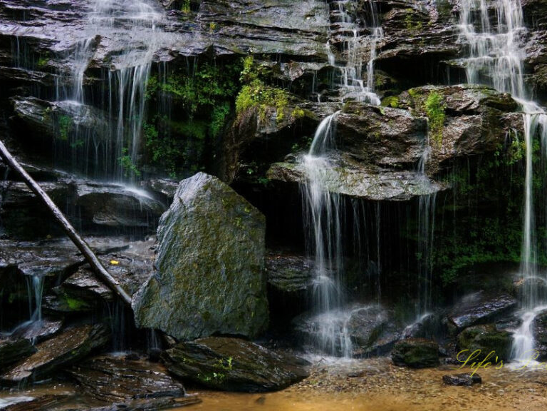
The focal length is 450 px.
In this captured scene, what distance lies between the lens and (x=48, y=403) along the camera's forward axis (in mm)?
5010

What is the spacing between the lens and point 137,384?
18.0ft

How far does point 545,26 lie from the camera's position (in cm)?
1058

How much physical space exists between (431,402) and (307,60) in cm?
845

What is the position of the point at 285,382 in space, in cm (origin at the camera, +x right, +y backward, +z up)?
(15, -560, -220)

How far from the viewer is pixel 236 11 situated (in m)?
12.4

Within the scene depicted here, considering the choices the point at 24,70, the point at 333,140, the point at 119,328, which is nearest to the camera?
the point at 119,328

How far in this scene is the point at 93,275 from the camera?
23.5 ft

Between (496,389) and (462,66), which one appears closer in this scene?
(496,389)

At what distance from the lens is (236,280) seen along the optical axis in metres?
6.83

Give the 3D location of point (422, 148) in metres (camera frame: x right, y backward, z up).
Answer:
(2.57, -7.56, 0.99)

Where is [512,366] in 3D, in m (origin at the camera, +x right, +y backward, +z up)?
(3.36, -6.11, -2.26)

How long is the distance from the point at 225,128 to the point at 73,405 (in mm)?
6501

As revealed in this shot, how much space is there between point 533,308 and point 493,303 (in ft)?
2.35

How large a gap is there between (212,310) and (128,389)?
60.6 inches

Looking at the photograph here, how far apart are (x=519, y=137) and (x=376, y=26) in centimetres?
619

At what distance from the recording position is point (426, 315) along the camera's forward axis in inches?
306

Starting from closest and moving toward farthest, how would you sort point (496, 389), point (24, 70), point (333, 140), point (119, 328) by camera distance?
point (496, 389)
point (119, 328)
point (333, 140)
point (24, 70)

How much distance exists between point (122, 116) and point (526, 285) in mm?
8799

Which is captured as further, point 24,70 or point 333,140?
point 24,70

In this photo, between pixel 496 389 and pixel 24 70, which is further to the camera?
pixel 24 70

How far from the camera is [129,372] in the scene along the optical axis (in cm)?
578

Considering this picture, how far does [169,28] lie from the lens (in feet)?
37.6
